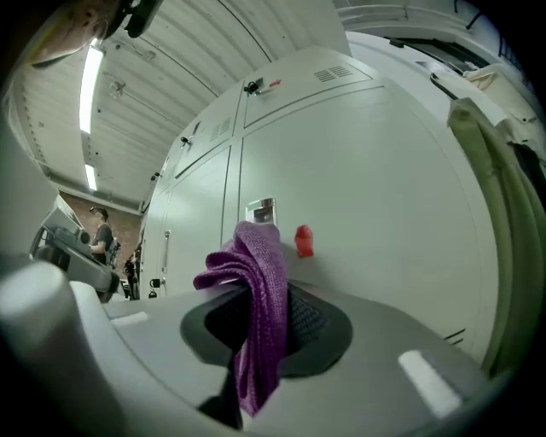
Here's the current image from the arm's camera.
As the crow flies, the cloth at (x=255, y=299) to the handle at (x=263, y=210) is 3.9 inches.
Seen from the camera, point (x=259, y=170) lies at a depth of 7.0 inches.
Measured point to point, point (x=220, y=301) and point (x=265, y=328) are 1.7 inches apart.
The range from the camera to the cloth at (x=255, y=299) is 3.3 inches.
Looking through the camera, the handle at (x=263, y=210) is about 6.2 inches away.
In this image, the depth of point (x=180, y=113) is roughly 48.4 inches.
